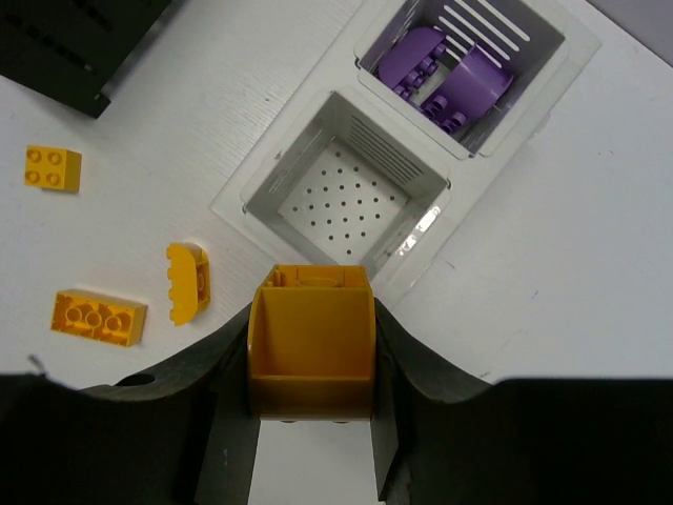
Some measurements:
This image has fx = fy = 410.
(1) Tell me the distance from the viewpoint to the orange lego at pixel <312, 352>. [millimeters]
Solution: About 110 mm
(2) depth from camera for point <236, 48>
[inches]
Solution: About 13.0 in
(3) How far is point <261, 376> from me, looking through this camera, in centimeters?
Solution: About 10.4 cm
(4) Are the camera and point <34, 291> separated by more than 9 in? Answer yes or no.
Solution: Yes
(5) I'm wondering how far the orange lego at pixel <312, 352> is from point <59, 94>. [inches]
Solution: About 11.4 in
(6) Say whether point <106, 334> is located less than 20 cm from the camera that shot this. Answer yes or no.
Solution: No
